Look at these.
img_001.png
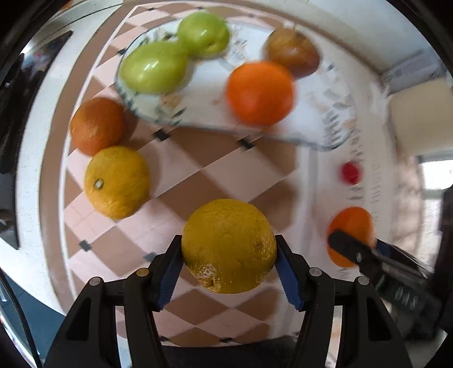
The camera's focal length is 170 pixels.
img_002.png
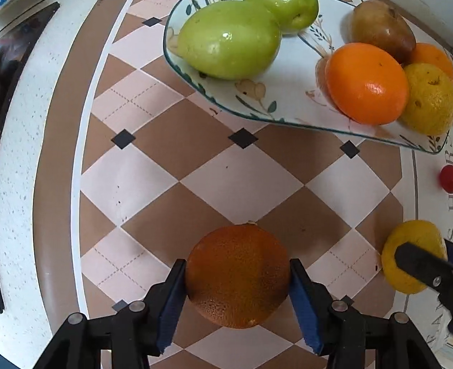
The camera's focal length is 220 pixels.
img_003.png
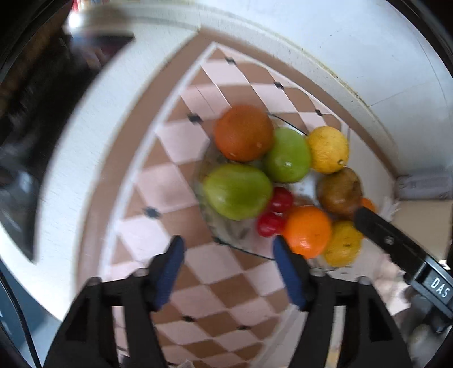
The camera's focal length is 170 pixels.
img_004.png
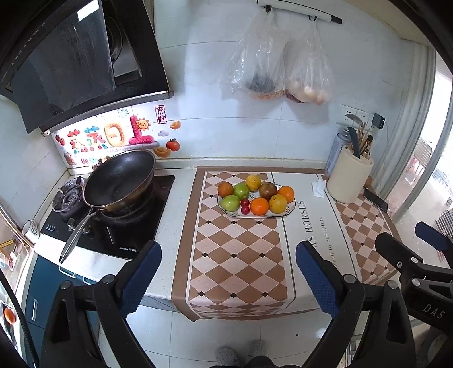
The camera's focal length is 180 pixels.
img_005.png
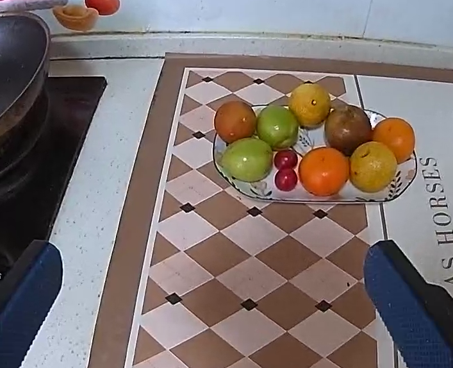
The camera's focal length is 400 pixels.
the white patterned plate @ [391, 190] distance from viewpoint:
19 inches
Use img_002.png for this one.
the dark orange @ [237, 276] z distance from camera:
4 inches
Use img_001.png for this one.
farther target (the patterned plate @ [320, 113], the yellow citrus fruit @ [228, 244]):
The patterned plate
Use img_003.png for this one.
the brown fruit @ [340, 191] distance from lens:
7 inches
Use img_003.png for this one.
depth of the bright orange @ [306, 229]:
6 inches
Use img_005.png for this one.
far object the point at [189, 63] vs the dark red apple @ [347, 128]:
The point at [189, 63]
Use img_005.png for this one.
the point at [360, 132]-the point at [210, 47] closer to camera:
The point at [360, 132]
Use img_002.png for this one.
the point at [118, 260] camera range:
5 inches
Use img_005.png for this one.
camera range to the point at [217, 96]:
24 inches
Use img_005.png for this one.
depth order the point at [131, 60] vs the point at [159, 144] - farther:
The point at [131, 60]
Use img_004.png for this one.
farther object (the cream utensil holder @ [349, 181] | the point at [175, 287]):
The cream utensil holder @ [349, 181]
